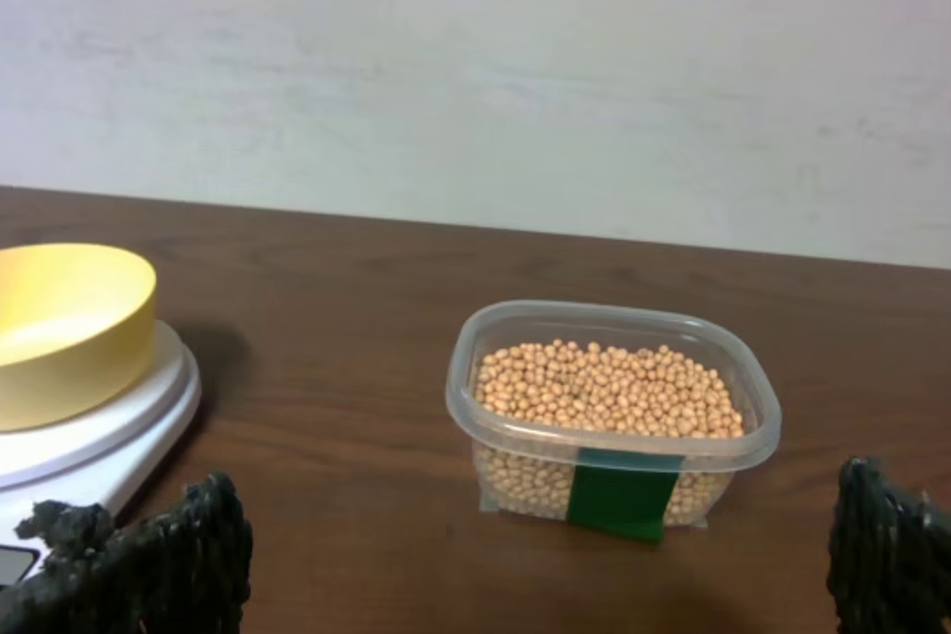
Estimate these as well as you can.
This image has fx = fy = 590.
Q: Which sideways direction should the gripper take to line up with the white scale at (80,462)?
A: left
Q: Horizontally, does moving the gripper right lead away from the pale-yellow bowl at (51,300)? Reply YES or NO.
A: YES
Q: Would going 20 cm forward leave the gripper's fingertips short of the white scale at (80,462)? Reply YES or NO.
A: NO
